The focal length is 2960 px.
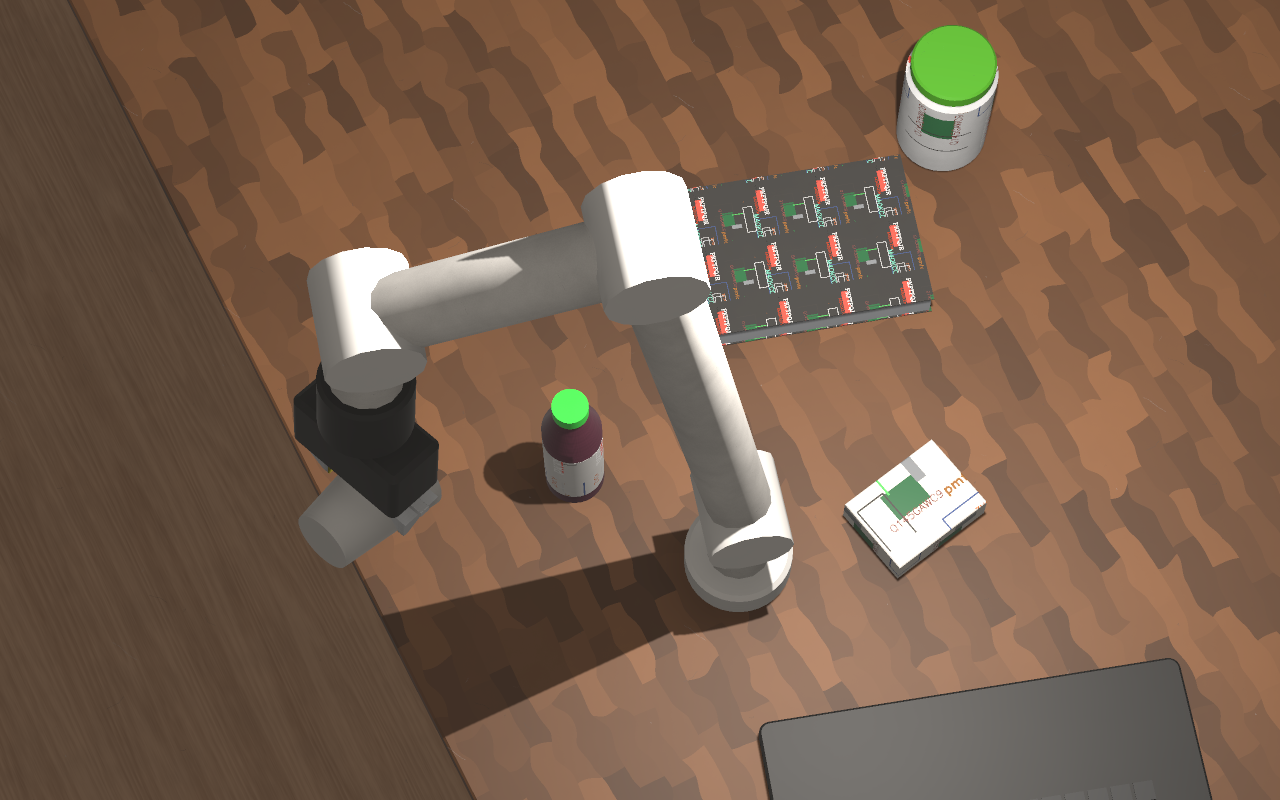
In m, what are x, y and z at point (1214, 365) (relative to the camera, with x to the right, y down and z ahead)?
(0.497, -0.030, 2.562)

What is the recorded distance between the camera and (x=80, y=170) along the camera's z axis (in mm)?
3681

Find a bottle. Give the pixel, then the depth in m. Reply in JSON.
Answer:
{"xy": [573, 447], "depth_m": 2.408}

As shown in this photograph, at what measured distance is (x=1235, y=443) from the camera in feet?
8.315

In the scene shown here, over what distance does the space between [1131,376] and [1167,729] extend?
1.045 feet

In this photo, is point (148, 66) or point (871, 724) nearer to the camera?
point (871, 724)

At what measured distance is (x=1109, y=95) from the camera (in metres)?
2.661

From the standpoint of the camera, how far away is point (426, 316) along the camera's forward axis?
1934 millimetres

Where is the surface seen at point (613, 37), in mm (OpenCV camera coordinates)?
(-24, -329, 2687)

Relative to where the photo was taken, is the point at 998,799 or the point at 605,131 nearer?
the point at 998,799

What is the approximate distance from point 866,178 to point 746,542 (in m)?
0.422

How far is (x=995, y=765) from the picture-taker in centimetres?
241.7

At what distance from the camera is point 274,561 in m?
3.486

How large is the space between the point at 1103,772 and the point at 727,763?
1.005 feet

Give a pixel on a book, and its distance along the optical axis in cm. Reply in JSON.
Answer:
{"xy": [811, 250], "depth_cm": 257.6}

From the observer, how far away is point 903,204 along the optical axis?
2.593 meters

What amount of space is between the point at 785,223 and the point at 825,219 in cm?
3.5

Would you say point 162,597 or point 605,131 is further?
point 162,597

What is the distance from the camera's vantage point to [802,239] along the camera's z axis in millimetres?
2580
